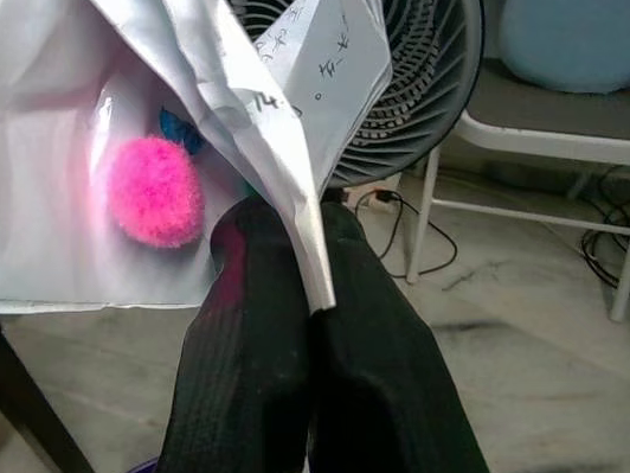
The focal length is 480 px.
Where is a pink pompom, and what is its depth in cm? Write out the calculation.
Position in the image: (155, 191)
Edges: (154, 136), (154, 247)
Size in the image = 247 - 136 = 111 px
Physical size ≈ 2.3 cm
Distance from the camera = focal length * physical size / size in the image = 480 * 2.3 / 111 = 9.9 cm
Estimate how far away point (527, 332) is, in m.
0.892
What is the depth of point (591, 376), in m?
0.834
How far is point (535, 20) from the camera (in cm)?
85.9
